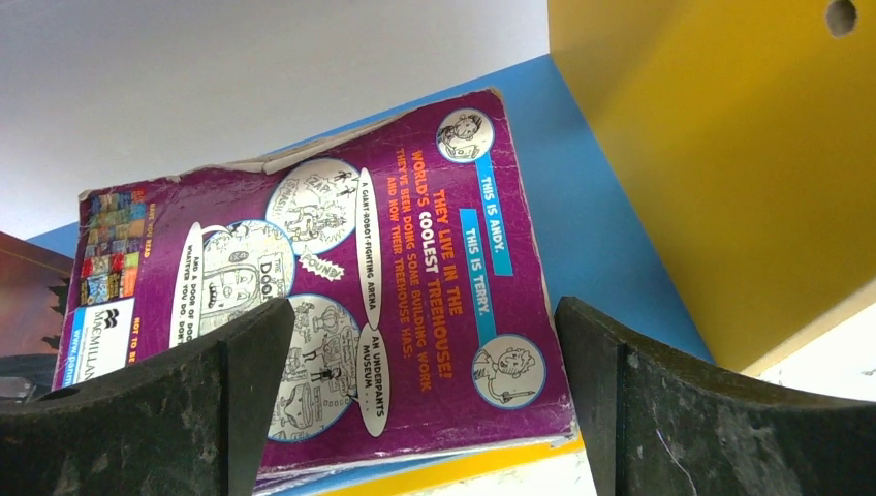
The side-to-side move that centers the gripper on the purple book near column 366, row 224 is 0.022 m left.
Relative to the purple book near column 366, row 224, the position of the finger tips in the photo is lower.
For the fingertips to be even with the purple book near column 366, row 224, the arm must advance 0.036 m.
